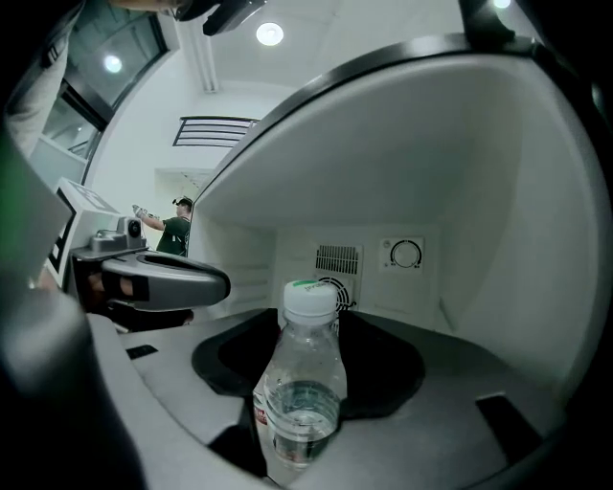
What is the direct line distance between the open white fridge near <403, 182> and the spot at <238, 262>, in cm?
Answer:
30.6 centimetres.
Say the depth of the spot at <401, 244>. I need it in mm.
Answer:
191 millimetres.
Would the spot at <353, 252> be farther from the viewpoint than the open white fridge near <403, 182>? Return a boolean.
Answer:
True
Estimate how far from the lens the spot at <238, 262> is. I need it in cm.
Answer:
29.0 centimetres.
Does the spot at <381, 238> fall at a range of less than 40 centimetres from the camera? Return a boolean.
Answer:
True
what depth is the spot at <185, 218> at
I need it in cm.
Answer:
152.5 centimetres.
